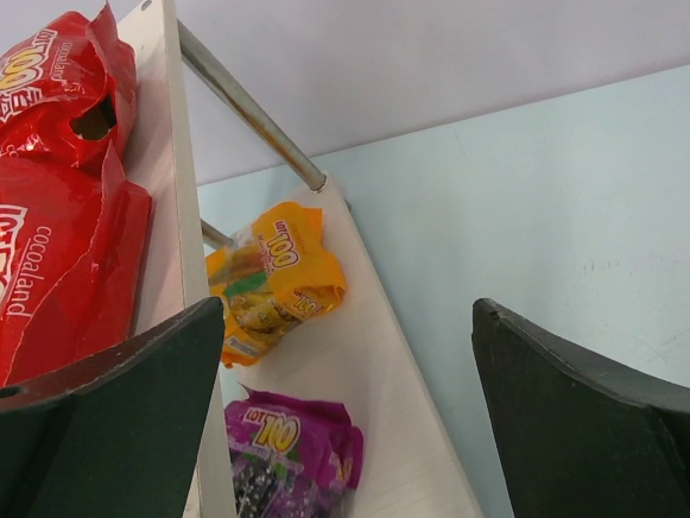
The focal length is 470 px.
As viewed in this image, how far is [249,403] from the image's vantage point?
0.45m

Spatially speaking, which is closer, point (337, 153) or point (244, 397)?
point (244, 397)

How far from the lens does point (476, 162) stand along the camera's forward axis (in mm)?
589

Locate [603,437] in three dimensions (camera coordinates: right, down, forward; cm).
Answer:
(4.1, 2.8, 7.2)

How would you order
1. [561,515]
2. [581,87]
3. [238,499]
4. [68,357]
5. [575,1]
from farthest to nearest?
[581,87], [575,1], [238,499], [68,357], [561,515]

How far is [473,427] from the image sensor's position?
444 millimetres

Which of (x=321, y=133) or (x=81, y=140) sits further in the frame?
(x=321, y=133)

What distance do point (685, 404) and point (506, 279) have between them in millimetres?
449

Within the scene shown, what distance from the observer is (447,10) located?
19.48 inches

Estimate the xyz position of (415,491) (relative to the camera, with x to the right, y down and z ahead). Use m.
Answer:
(0.059, 0.194, 0.387)

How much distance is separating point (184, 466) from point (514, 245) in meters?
0.46

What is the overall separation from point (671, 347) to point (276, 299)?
14.19 inches

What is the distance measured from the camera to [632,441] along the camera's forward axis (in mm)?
65

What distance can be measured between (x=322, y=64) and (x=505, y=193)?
0.917 feet

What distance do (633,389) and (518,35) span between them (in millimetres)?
532

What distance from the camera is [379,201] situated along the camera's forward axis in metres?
0.64

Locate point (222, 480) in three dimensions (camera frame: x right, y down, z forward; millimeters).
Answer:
(-41, 73, 154)

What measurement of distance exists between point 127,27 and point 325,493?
1.451ft

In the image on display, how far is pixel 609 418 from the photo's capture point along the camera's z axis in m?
0.07

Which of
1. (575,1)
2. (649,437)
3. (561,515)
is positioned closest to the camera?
(649,437)

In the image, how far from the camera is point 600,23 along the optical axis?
0.48 m

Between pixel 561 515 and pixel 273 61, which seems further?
pixel 273 61

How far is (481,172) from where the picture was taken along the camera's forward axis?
577 millimetres
